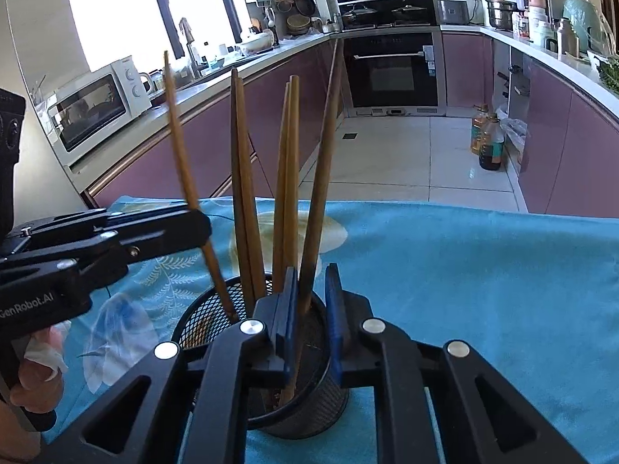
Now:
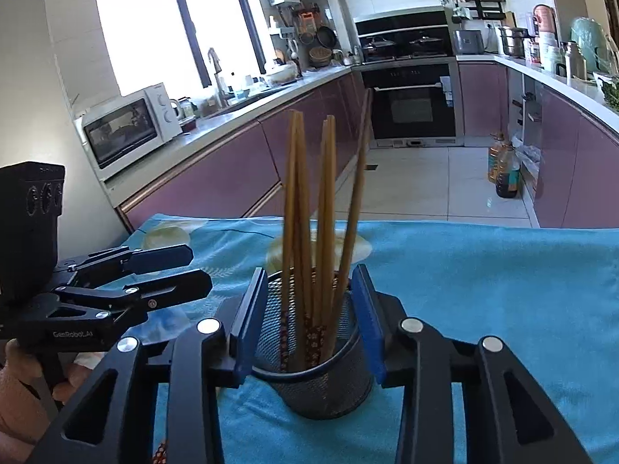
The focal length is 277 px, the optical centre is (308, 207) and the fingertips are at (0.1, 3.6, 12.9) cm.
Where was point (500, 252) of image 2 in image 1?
[494, 241]
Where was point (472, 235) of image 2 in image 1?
[462, 220]
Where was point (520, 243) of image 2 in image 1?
[515, 231]
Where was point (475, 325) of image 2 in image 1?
[466, 327]
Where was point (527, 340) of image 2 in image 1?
[523, 347]
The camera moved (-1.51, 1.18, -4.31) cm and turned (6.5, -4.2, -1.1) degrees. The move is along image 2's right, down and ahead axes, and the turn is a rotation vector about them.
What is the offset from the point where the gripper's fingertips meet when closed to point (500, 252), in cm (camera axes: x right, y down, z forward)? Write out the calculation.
Same point in image 1: (494, 241)
Lens distortion: too large to triangulate
Depth: about 24.3 cm
Right of the camera: about 20.8 cm
Down from the camera: about 4.9 cm
Offset = (right, down, depth) - fingertips = (20.8, 4.9, 24.3) - (0.1, 3.6, 12.9) = (20.7, 1.3, 11.4) cm
If I closed now, would that point be between the fingertips? no
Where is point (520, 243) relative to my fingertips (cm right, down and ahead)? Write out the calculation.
Same point in image 1: (515, 231)
Lens distortion: too large to triangulate
Depth: about 23.9 cm
Right of the camera: about 23.6 cm
Down from the camera: about 4.0 cm
Offset = (right, down, depth) - fingertips = (23.6, 4.0, 23.9) - (0.1, 3.6, 12.9) = (23.5, 0.4, 11.0) cm
If I closed now, would that point be between the fingertips? no
